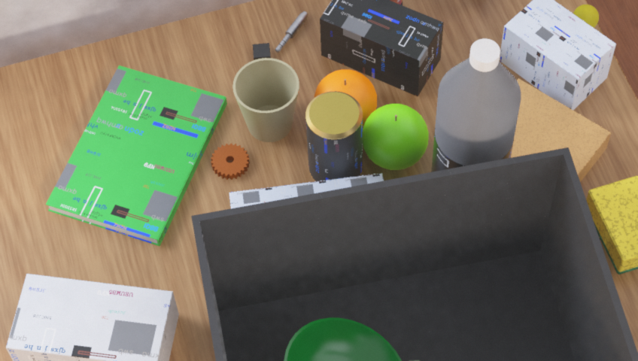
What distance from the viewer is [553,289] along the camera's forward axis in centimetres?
161.3

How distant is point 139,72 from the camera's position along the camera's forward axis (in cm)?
177.2

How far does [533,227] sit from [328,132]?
10.15 inches

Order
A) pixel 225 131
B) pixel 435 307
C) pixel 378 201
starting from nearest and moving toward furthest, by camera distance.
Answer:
pixel 378 201 → pixel 435 307 → pixel 225 131

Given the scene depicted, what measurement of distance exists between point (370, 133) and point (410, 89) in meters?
0.122

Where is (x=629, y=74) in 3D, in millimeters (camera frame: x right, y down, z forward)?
(586, -201, 2634)

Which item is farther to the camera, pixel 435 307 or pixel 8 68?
pixel 8 68

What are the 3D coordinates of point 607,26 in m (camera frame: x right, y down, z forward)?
(0.557, -0.297, 2.691)

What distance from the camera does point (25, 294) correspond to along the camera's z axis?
1566mm

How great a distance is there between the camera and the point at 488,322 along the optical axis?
159.8 centimetres

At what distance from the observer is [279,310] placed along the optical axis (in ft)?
5.291

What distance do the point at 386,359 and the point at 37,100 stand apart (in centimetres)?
58.4

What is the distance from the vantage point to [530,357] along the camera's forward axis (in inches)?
62.00

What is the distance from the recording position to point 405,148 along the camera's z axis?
1652 millimetres

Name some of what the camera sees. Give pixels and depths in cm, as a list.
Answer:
- book (138,155): 170.9 cm
- box (556,52): 170.0 cm

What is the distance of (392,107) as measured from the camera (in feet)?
5.485

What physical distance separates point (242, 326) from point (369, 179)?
231 millimetres

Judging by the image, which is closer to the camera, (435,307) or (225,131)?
(435,307)
